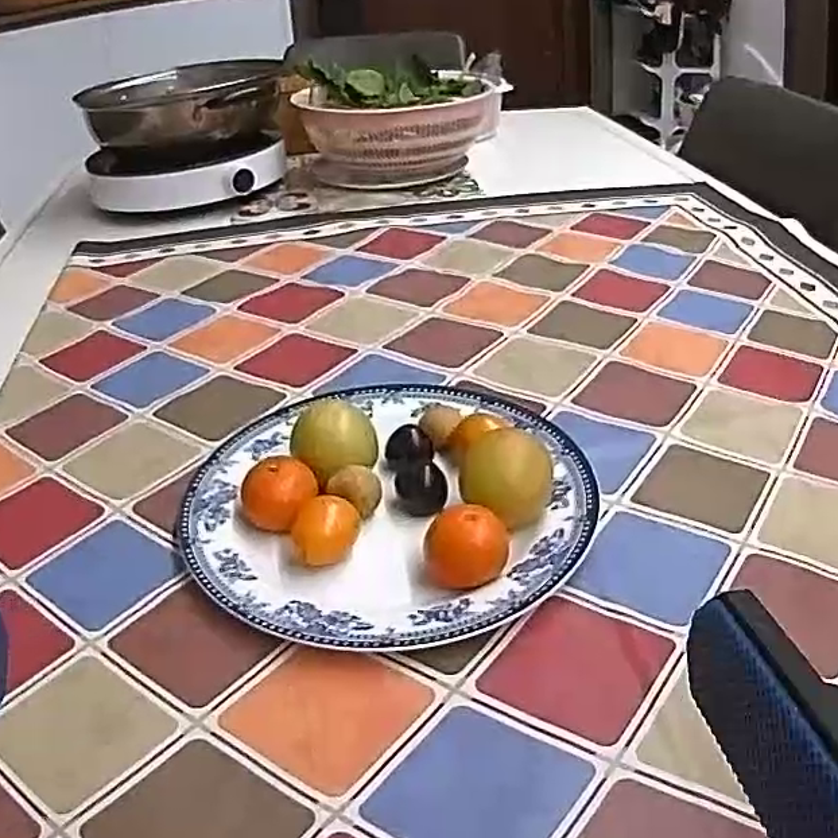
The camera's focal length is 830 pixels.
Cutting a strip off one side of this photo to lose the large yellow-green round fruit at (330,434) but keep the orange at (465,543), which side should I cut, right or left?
left

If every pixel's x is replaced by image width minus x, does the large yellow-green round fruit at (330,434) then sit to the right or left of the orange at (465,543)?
right

